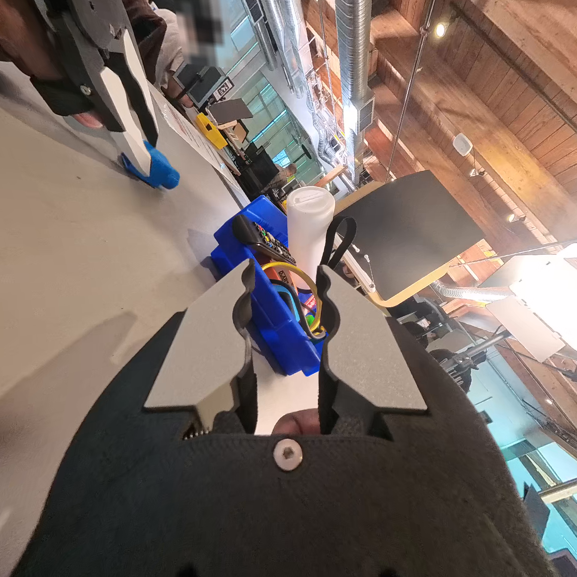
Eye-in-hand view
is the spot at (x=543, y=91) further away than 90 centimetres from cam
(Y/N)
Y
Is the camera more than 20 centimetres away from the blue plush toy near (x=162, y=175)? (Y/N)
Y
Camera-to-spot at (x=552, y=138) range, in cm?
250 centimetres
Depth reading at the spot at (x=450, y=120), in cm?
300 centimetres
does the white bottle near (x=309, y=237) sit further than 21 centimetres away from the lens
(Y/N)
Y
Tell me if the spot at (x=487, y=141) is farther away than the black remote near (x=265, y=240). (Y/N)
Y
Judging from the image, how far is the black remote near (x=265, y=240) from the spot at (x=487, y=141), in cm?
392 centimetres
